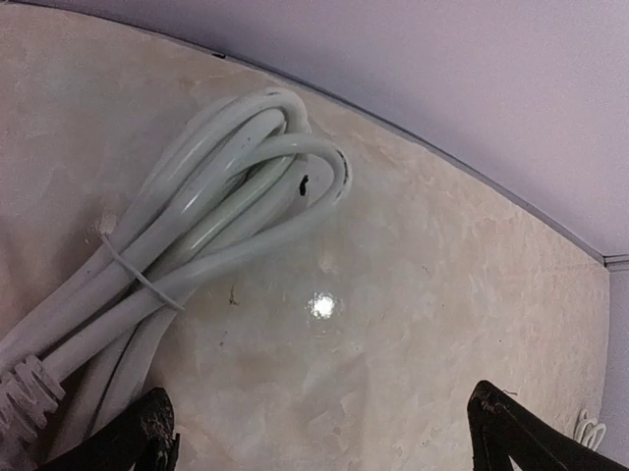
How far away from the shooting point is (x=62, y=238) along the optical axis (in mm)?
89

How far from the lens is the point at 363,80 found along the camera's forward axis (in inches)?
6.56

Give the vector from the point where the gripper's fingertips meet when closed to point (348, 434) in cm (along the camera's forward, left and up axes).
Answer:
(4.3, -1.3, -3.8)

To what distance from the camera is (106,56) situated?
0.10 m

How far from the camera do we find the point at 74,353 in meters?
0.07

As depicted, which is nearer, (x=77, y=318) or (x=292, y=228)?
(x=77, y=318)

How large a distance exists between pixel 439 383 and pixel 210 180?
162 mm

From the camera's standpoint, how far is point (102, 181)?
9.8 centimetres

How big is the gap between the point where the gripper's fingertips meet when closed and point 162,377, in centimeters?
5.2

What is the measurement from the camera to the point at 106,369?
8.1 cm

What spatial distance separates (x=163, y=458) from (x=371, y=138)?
16.1 centimetres

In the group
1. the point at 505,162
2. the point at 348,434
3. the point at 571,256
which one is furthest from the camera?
the point at 571,256

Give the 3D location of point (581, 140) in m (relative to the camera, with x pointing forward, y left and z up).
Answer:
(0.185, -0.184, 0.066)

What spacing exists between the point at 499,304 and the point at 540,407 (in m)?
0.15

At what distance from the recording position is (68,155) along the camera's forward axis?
0.09 metres

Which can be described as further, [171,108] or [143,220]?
[171,108]

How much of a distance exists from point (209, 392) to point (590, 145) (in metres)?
0.27

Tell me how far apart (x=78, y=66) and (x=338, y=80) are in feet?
0.40

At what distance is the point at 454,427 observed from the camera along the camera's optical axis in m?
0.18

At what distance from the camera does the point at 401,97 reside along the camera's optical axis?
0.18 metres

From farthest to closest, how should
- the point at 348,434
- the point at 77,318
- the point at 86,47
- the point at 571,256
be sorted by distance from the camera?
the point at 571,256
the point at 348,434
the point at 86,47
the point at 77,318

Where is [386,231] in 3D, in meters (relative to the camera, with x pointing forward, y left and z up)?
(0.163, -0.034, 0.002)

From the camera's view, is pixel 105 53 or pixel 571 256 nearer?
pixel 105 53

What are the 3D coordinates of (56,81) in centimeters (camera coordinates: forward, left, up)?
(9.0, 9.1, 5.4)

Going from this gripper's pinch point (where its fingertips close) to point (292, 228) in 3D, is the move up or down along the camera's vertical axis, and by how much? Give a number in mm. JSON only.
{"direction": "up", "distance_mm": 53}

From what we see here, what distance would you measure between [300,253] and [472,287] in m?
0.12

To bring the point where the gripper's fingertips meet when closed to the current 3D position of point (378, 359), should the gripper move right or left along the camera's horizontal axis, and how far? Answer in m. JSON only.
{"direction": "right", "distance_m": 0.028}
